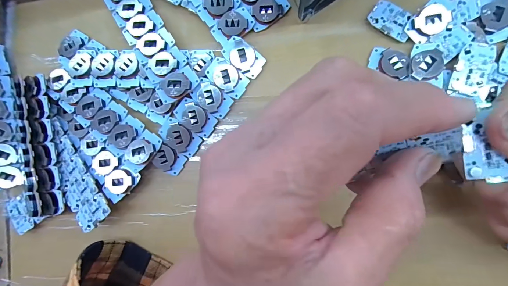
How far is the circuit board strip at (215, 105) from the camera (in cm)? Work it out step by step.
Edge pixels: (247, 43), (152, 164)
True size ≈ 10.8 cm
Size in pixels = √((247 - 152)² + (164 - 43)²) = 154 px
Focal length ≈ 260 px
Distance from the camera = focal length × true size / size in pixels = 260 × 10.8 / 154 = 18.2 cm
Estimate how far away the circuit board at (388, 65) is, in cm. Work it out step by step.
Edge pixels: (369, 56), (410, 73)
True size ≈ 2.9 cm
Size in pixels = √((410 - 369)² + (73 - 56)²) = 44 px
Distance from the camera = focal length × true size / size in pixels = 260 × 2.9 / 44 = 17.1 cm
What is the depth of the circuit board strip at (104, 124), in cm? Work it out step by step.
Edge pixels: (60, 98), (142, 169)
True size ≈ 7.9 cm
Size in pixels = √((142 - 60)² + (169 - 98)²) = 108 px
Distance from the camera = focal length × true size / size in pixels = 260 × 7.9 / 108 = 19.0 cm
